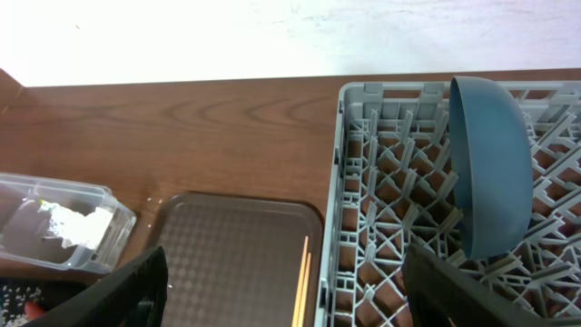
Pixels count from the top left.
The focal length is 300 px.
1. Need depth of the blue plate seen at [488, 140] from the camera. Answer in a sentence.
The blue plate is at a depth of 241 mm.
2. Need to know: does aligning with the blue plate require a leftward move of the jaws?
no
